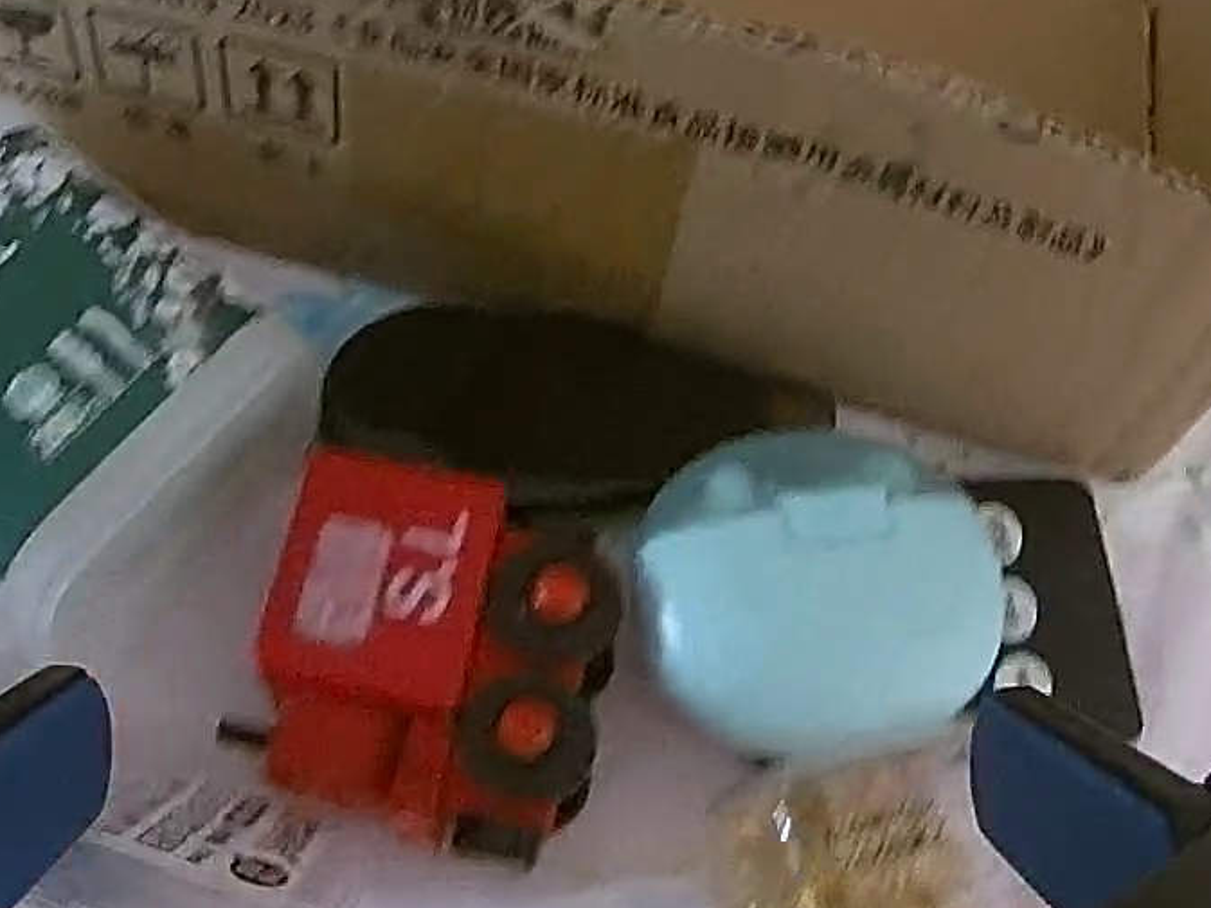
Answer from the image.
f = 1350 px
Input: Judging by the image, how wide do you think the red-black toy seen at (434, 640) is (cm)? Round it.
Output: 5
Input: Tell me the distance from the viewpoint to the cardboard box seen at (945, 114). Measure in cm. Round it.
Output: 17
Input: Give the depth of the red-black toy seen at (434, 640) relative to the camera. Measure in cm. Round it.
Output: 18
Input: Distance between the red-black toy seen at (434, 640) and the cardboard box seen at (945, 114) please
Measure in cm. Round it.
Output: 10
